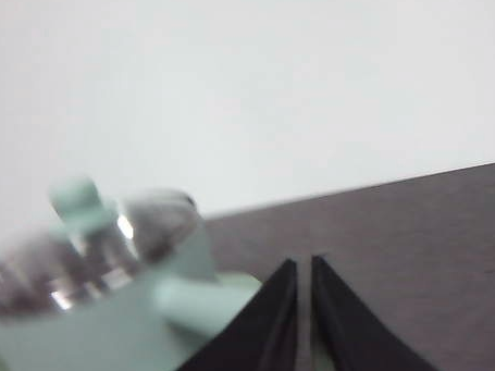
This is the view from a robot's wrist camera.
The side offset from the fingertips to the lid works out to 15 cm to the left.
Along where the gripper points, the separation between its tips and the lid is 16 cm.
